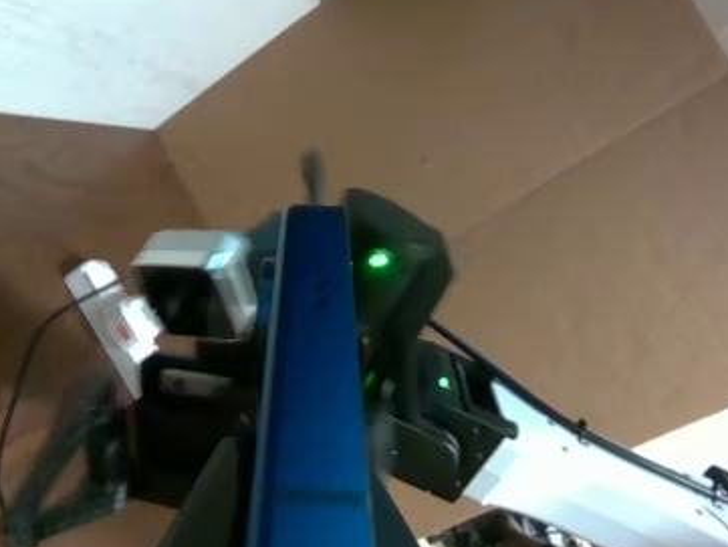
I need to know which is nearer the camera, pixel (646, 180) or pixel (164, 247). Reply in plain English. Pixel (164, 247), I think.
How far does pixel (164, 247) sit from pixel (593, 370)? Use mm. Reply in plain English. Estimated: 852 mm.
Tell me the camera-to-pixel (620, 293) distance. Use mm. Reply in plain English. Looks like 962 mm.
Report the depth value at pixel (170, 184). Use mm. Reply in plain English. I'd estimate 1027 mm.
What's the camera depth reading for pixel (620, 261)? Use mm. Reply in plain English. 953 mm or so.
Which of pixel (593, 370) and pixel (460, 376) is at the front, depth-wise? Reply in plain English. Pixel (460, 376) is nearer the lens.
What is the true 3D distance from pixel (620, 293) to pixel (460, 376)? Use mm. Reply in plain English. Straight line: 662 mm.
